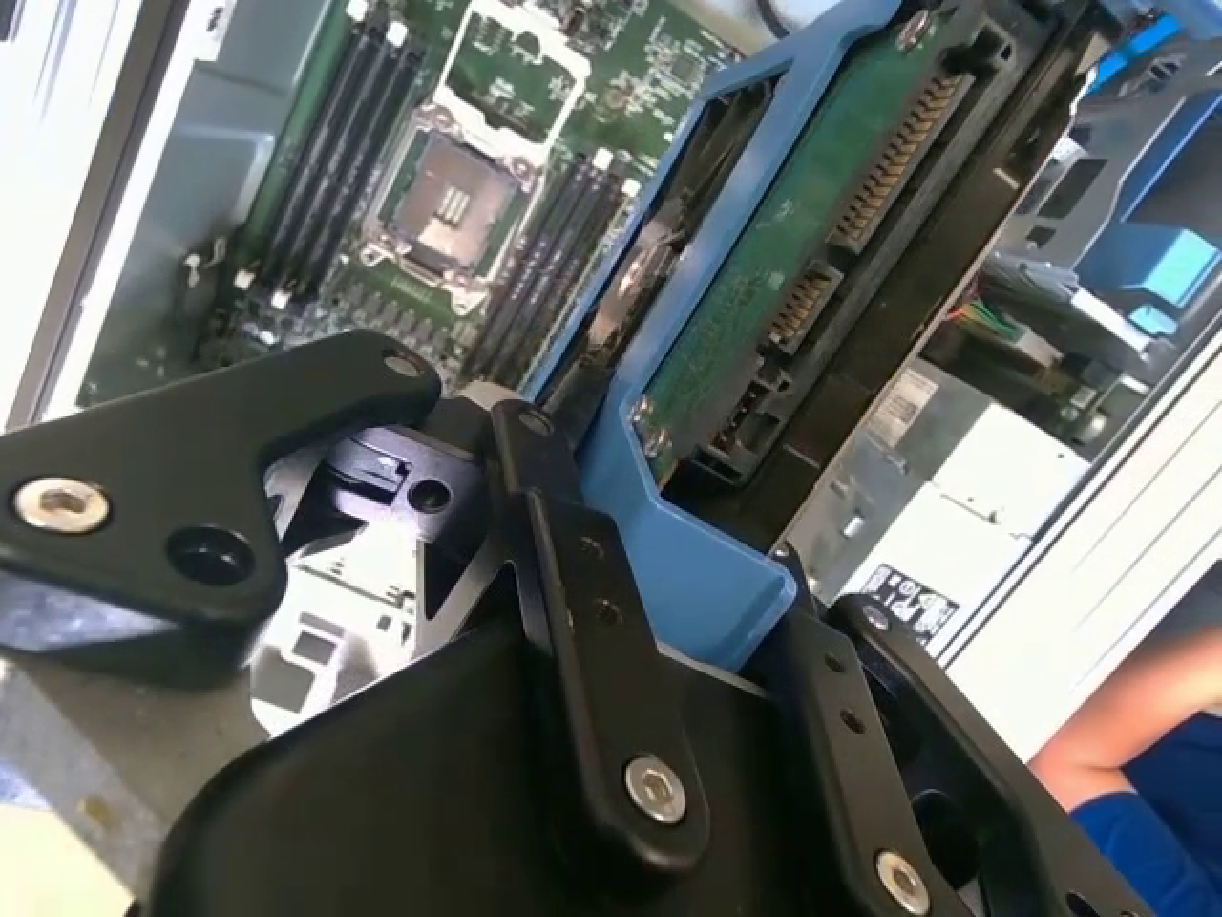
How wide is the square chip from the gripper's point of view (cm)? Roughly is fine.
around 5 cm
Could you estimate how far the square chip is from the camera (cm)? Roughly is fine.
around 42 cm
